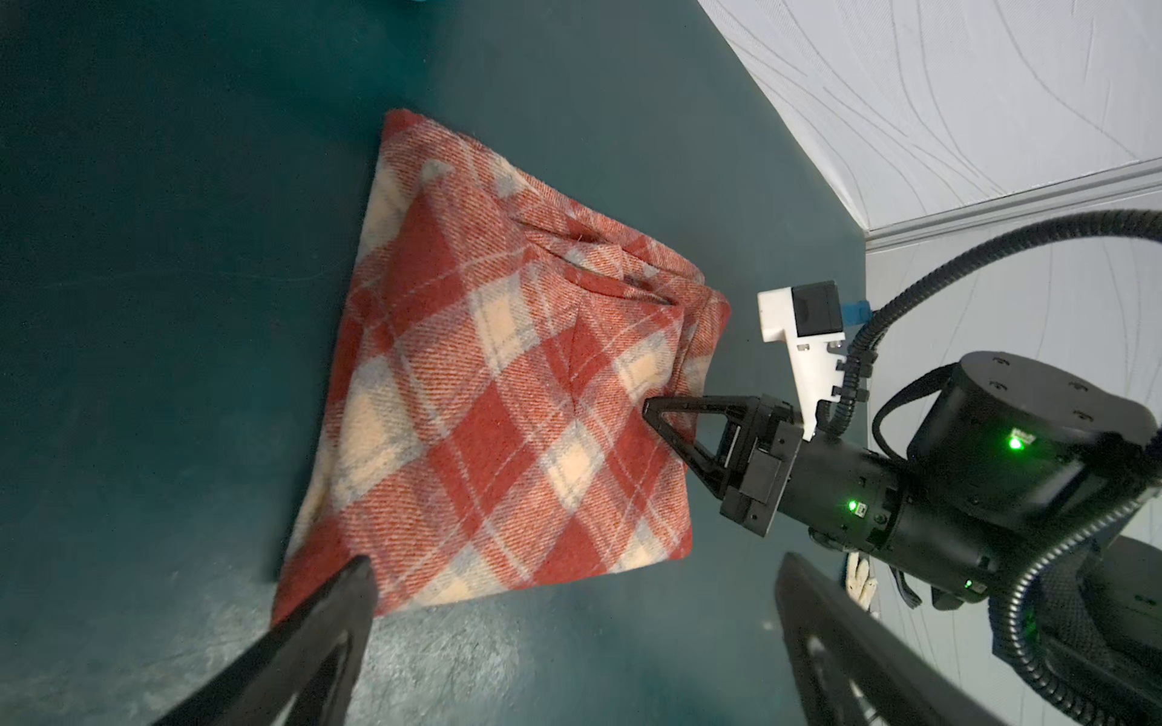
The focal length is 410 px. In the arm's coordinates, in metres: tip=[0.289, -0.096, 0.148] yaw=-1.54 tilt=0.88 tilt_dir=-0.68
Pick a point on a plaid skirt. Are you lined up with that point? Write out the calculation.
Plaid skirt: pixel (503, 403)
Spot straight below the gripper: (409, 506)
Error right in the image ~ 0.046 m
Error up in the image ~ 0.046 m
Image right, in the arm's axes = (cos(yaw), sin(yaw)) = (cos(-1.54), sin(-1.54)) = (0.031, -1.000)
Image up, in the arm's axes = (-sin(yaw), cos(yaw)) = (1.000, 0.031)
Move = error right * image right + error up * image up = 0.046 * (0.031, -1.000) + 0.046 * (1.000, 0.031) = (0.047, -0.045) m
New position = tip + move = (0.289, -0.096) + (0.047, -0.045) = (0.336, -0.141) m
Distance to move = sqrt(0.047**2 + (-0.045)**2) = 0.065 m
Lined up (within 0.02 m)? 0.065 >= 0.02, so no
